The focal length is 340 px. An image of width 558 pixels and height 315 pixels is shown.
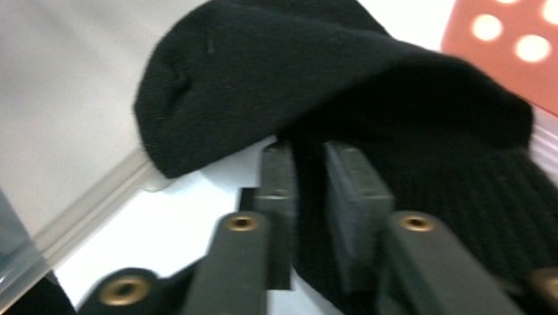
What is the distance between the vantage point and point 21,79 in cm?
15.2

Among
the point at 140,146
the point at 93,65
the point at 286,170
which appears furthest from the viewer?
the point at 93,65

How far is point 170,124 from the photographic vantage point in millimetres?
101

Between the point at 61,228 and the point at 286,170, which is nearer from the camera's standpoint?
the point at 286,170

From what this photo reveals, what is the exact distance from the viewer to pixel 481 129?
0.319 ft

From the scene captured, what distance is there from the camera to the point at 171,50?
110 millimetres

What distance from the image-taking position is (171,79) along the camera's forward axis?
10.5 centimetres

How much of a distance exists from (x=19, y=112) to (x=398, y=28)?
6.56 inches

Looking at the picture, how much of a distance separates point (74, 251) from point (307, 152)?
0.084 m

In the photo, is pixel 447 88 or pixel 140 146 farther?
pixel 140 146

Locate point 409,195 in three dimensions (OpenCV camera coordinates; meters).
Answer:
(0.035, 0.010, 0.091)

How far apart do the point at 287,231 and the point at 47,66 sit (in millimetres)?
148

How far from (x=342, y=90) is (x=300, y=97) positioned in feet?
0.035

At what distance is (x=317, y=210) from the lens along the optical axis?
3.72 inches

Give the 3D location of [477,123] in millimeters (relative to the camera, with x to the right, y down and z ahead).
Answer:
(57, -10, 97)

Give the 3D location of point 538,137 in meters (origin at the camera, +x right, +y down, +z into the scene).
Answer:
(0.090, -0.007, 0.118)

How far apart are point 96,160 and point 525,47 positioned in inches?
6.05

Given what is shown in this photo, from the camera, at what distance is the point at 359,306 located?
0.081 meters

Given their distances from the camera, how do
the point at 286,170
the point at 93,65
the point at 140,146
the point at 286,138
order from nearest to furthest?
the point at 286,170
the point at 286,138
the point at 140,146
the point at 93,65

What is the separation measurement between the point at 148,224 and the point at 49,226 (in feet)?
0.117

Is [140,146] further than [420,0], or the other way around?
[420,0]

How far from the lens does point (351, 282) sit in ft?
0.250

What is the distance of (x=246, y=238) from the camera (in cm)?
6.2
